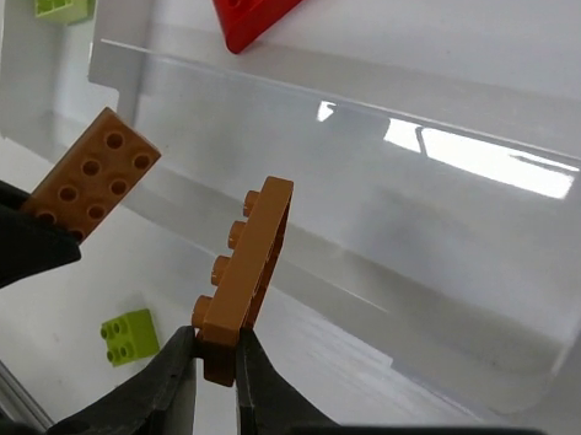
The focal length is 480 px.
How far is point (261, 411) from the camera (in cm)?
8.3
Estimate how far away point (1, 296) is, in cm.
48.2
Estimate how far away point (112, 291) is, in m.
0.350
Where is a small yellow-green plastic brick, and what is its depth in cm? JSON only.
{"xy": [130, 334], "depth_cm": 31.2}
